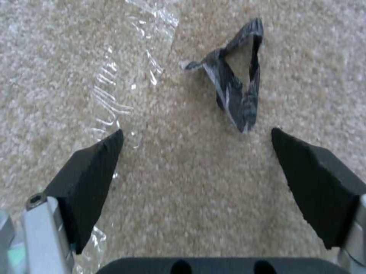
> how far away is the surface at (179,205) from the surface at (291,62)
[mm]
111 mm
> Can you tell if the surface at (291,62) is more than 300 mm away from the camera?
No
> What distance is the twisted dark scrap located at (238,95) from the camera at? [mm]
130 mm
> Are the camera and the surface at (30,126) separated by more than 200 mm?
No
